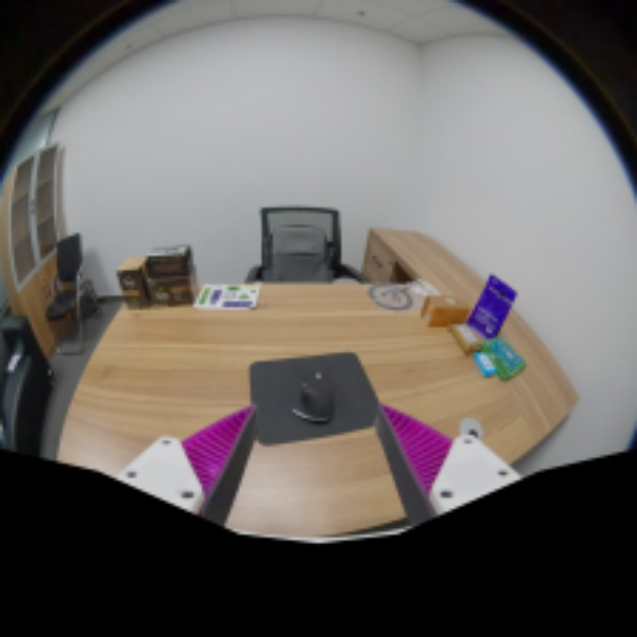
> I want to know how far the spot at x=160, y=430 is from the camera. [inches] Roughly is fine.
That's 14 inches.
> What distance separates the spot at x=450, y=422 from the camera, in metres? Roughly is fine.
Roughly 0.45 metres.
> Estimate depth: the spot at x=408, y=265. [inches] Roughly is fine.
Close to 44 inches.
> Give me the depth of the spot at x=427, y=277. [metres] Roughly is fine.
Approximately 1.03 metres.
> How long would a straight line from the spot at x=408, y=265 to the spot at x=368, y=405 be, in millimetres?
Around 825 millimetres.
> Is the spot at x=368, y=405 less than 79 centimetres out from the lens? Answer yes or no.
Yes
